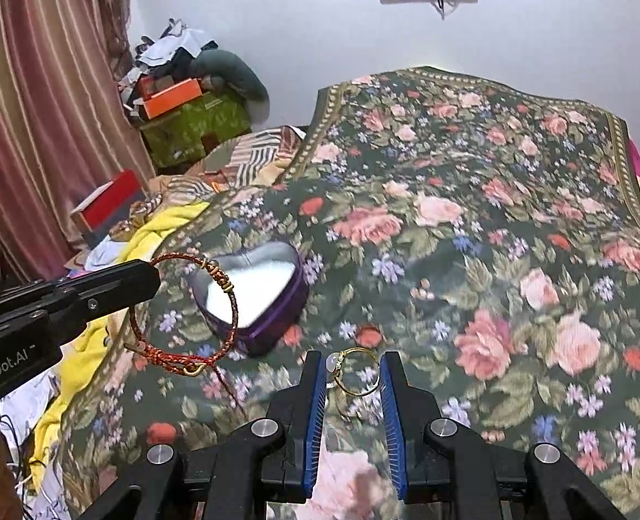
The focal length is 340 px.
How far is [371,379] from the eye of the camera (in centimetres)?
22.6

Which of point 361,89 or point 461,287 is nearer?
point 461,287

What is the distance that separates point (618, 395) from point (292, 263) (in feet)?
0.87

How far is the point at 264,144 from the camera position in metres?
1.12

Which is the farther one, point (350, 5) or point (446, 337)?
point (350, 5)

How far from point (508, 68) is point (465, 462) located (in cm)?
155.5

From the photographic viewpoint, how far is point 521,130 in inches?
22.34

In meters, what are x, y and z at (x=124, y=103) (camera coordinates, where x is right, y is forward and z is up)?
(-1.085, 1.508, 0.865)

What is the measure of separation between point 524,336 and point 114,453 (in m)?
0.33

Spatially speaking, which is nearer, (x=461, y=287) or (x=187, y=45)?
(x=461, y=287)

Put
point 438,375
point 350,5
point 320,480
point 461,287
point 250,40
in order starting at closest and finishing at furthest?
point 320,480 → point 438,375 → point 461,287 → point 350,5 → point 250,40

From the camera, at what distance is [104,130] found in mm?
1475

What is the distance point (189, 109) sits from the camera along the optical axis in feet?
4.66

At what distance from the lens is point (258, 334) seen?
9.79 inches

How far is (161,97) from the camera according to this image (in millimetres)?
1341

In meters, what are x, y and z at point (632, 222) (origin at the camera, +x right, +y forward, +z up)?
(0.526, 0.395, 0.076)

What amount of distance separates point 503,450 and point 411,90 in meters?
0.79

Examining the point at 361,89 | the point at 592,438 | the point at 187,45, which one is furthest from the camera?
the point at 187,45

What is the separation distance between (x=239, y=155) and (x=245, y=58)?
2.761 feet

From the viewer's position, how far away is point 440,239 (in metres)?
0.29

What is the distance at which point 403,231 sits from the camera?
1.010 feet

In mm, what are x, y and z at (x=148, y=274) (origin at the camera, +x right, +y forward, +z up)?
(-81, 147, -6)

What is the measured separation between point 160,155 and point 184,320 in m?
1.67
